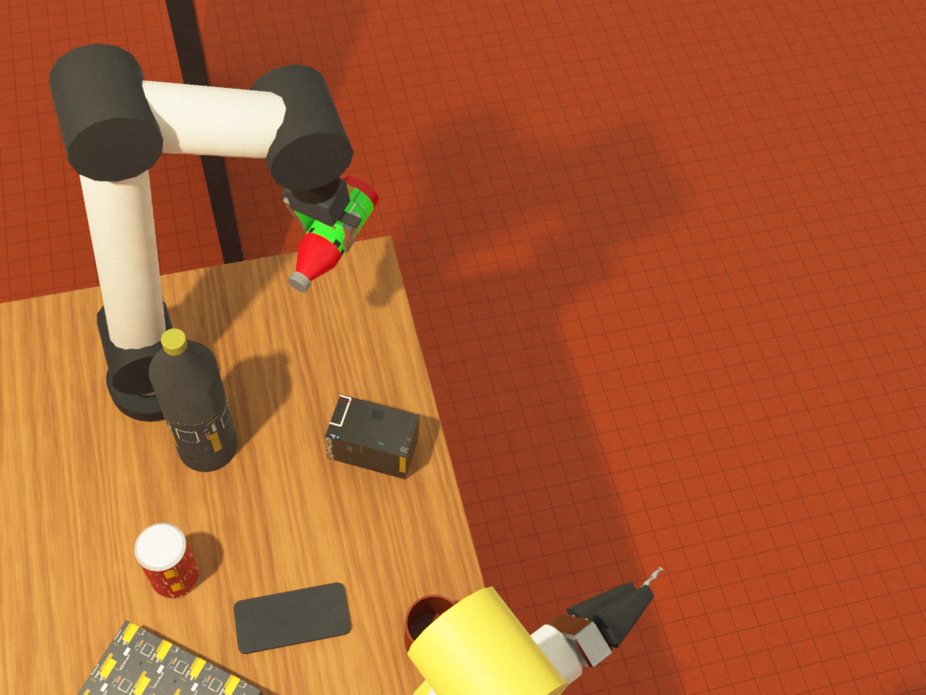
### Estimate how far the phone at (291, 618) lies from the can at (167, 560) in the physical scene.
0.20 metres

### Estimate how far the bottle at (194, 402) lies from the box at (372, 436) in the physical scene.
0.27 metres

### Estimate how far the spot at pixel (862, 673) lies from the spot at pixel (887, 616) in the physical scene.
0.15 metres

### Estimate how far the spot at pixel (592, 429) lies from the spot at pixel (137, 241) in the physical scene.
1.55 metres

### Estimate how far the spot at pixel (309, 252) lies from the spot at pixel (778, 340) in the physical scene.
1.67 metres

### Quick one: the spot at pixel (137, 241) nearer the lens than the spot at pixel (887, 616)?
yep

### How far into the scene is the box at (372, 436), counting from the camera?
1.65 metres

